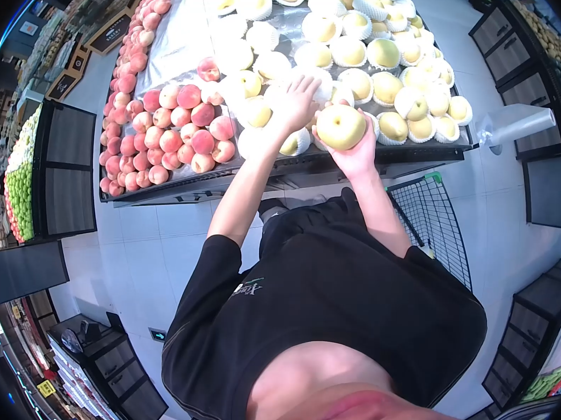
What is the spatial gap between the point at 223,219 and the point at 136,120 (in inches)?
21.26

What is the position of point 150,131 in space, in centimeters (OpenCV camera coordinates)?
(-44.3, -26.6, 60.9)

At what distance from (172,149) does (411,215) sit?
1.20 metres

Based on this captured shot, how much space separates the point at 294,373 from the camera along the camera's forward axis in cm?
16.0

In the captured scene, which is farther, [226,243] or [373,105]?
[373,105]

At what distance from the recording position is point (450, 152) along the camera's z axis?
0.61m

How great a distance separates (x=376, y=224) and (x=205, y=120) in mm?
544

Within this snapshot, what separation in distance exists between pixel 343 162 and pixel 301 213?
0.21 m

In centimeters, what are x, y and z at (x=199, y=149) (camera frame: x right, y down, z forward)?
(-23.5, -17.7, 58.6)

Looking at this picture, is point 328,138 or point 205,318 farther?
point 328,138

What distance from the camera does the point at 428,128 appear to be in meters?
0.53

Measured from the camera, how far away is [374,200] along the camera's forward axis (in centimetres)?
39.8

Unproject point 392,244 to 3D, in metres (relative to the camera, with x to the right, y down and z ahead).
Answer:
(0.226, 0.070, 0.398)

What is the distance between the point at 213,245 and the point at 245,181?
0.439ft

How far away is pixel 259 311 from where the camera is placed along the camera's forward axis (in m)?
0.23

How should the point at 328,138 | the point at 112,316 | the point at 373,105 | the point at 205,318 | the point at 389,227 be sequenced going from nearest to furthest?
the point at 205,318
the point at 328,138
the point at 389,227
the point at 373,105
the point at 112,316

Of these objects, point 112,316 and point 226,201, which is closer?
point 226,201

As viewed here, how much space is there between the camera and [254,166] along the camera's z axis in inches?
16.04

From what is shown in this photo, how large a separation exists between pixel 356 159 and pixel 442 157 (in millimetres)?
597

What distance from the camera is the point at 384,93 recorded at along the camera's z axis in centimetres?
50.7

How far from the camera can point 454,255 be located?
31.43 inches

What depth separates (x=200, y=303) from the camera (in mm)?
277

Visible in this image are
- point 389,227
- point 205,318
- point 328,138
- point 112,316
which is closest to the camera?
point 205,318
